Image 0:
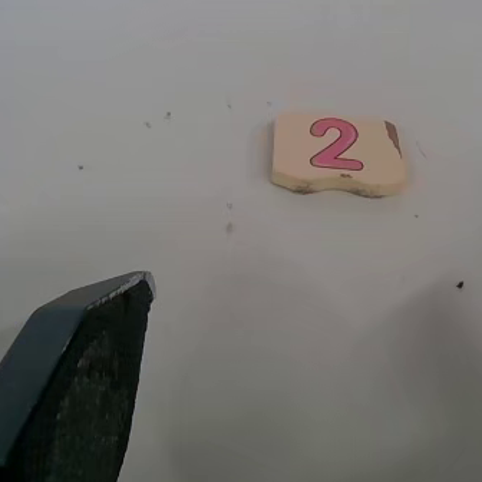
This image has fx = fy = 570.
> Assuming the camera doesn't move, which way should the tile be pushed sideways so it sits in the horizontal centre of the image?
left
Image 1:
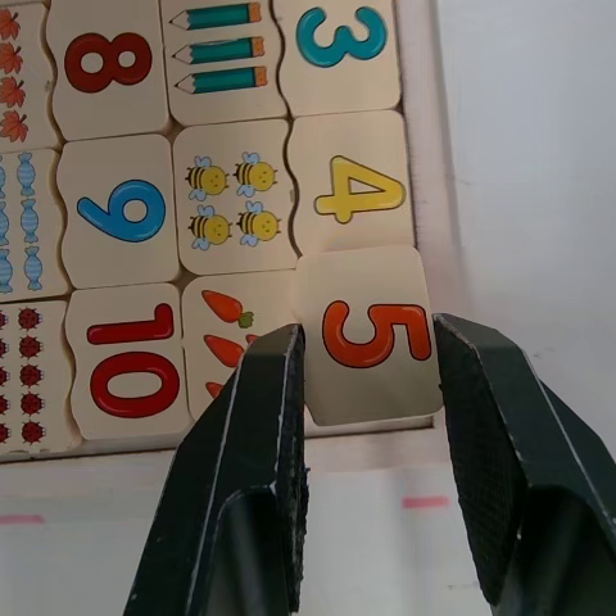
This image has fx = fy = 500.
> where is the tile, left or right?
left
